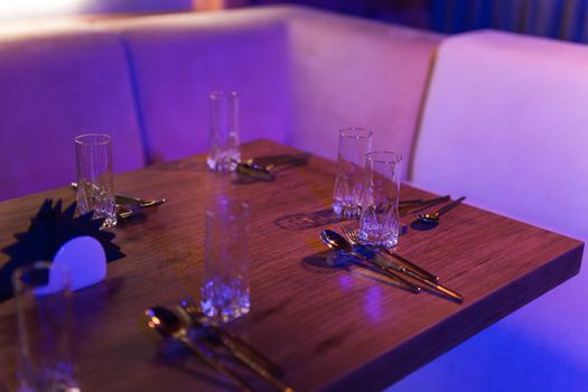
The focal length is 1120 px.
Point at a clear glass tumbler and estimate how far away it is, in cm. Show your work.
Location: (225, 261)
Endpoints: (224, 322), (226, 198)
Span in the image = sqrt((226 - 224)^2 + (322 - 198)^2) = 124 px
True span: about 15.5 cm
Depth = focal length * true span / span in the image = 1120 * 15.5 / 124 = 140.0 cm
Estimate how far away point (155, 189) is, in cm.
183.8
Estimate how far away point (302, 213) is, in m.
1.738
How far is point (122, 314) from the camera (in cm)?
141.5
